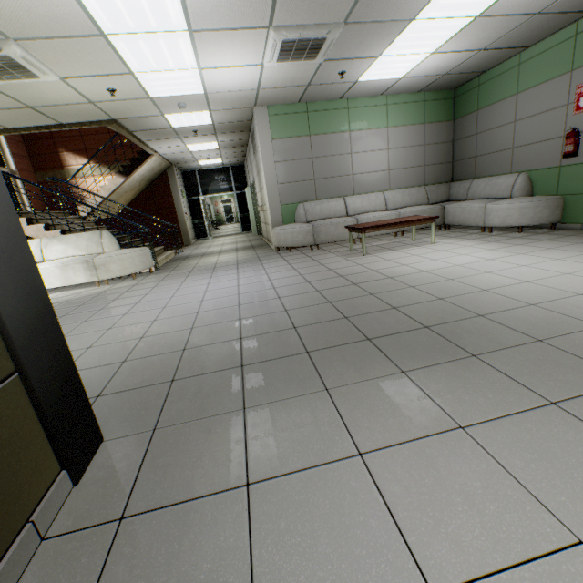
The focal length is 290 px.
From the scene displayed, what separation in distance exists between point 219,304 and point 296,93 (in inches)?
198

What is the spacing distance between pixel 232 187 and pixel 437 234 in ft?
34.7

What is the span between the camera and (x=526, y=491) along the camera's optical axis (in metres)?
1.05

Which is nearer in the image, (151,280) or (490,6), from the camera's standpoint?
(490,6)

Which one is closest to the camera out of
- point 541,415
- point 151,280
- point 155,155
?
point 541,415

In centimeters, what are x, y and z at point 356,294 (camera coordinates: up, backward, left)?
(-4, -338, -76)

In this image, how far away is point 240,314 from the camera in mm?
3248

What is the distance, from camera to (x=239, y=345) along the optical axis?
2.50 metres

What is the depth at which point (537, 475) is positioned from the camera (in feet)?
3.61

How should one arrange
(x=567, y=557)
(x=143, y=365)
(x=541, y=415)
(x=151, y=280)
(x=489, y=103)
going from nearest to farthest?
(x=567, y=557) < (x=541, y=415) < (x=143, y=365) < (x=151, y=280) < (x=489, y=103)

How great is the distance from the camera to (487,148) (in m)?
6.69

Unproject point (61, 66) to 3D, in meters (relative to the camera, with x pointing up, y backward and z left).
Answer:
(3.07, -3.99, 3.15)

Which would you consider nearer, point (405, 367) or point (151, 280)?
point (405, 367)

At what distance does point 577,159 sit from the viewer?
16.4 feet

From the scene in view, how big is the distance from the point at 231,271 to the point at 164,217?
8349 millimetres

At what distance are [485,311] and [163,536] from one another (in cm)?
269

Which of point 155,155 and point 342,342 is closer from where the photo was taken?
point 342,342

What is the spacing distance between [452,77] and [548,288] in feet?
19.8

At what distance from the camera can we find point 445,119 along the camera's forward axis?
7.45m

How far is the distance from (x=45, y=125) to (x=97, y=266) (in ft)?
10.3

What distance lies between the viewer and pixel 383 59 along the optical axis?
510 cm

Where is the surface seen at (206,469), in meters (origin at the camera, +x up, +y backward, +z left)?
(-0.81, -1.32, 0.39)

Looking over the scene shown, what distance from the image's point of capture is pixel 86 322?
3.71m
